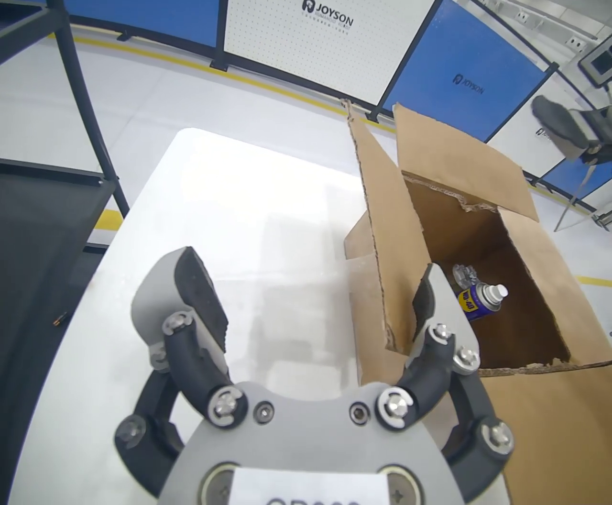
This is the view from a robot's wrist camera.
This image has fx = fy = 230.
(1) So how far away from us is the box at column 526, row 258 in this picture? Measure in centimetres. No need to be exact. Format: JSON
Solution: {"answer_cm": 29}
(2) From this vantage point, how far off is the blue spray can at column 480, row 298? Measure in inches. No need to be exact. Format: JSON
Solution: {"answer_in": 12}
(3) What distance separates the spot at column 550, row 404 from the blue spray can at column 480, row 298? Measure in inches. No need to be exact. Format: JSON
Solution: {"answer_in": 6}
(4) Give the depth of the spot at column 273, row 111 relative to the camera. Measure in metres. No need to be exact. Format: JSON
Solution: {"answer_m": 1.73}
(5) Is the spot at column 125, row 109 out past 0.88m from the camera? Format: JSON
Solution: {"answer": true}
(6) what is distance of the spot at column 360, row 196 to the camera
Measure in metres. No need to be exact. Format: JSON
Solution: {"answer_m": 0.51}
